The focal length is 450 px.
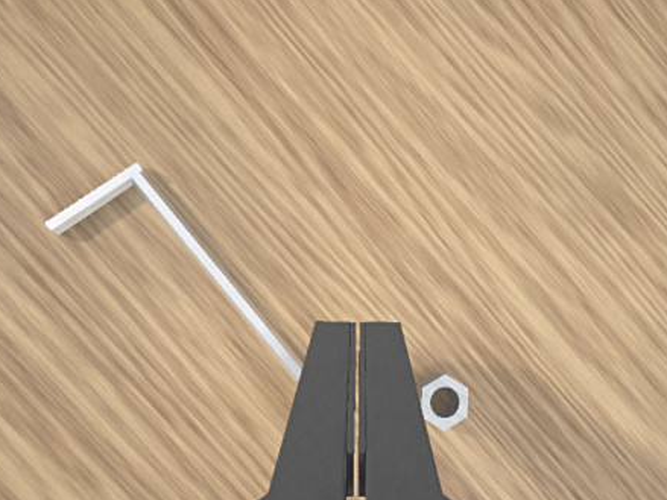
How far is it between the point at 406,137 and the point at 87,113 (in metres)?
0.085

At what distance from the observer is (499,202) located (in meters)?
0.132

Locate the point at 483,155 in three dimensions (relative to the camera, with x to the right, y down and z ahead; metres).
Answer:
(0.046, -0.028, 0.134)

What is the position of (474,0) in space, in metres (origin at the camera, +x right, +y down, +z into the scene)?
(0.045, -0.077, 0.142)

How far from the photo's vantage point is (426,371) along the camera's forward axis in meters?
0.121

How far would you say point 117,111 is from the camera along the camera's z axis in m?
0.125

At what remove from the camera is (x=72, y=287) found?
0.381 ft

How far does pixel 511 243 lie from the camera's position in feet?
0.428

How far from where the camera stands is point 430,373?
121mm

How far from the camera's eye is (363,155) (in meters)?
0.130

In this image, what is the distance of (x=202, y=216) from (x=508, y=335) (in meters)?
0.092

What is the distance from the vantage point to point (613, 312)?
13.0 centimetres
